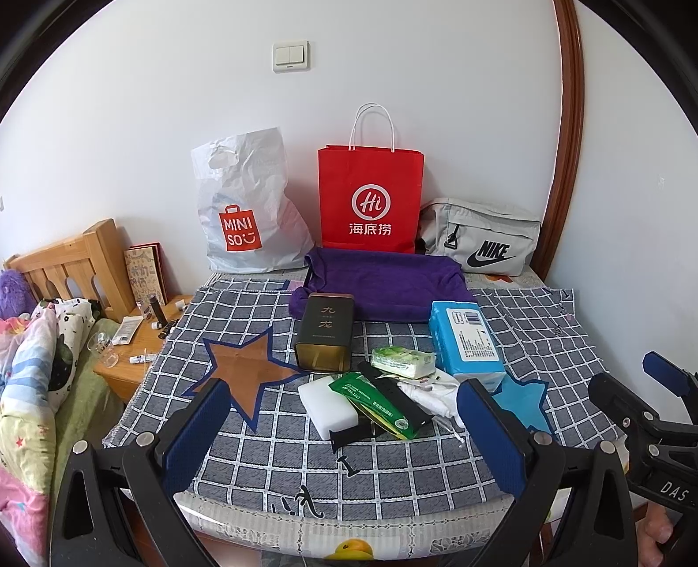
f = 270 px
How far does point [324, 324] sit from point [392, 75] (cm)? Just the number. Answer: 60.7
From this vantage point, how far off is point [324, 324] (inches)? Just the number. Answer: 15.4
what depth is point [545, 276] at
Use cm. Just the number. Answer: 76.6
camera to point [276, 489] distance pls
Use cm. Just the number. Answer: 23.8
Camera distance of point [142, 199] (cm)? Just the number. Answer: 64.9
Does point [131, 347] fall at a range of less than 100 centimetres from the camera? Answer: yes
